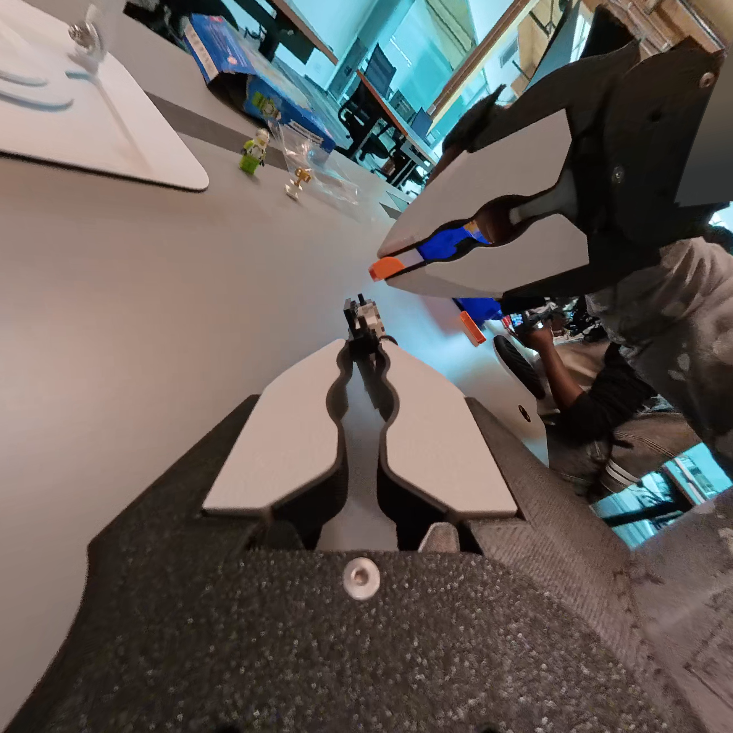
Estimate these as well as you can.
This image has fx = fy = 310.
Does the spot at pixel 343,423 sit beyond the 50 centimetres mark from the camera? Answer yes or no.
no

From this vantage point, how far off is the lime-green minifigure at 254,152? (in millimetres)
The lime-green minifigure at 254,152 sits about 322 millimetres away.

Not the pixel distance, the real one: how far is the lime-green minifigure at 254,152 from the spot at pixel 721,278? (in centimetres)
Approximately 45.4 centimetres.

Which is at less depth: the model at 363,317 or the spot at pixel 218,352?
The closer one is the model at 363,317.

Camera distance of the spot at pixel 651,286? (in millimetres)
The spot at pixel 651,286 sits about 260 millimetres away.

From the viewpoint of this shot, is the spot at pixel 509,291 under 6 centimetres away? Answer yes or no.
no

